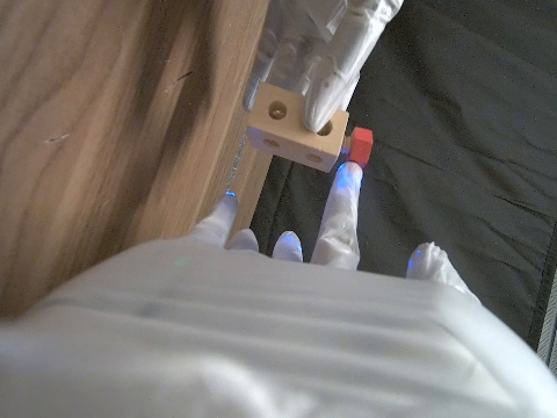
Q1. Given point [472, 50] and the block at [297, 127], return the one farther from the camera.
A1. Point [472, 50].

Q2. Along the viewing direction, how far away is point [50, 179]?
A2. Approximately 0.147 meters.

Q3. Find the depth of point [492, 62].
A3. Approximately 0.680 meters.

Q4. Which is the far one, point [236, 47] or point [454, 87]?
A4. Point [454, 87].

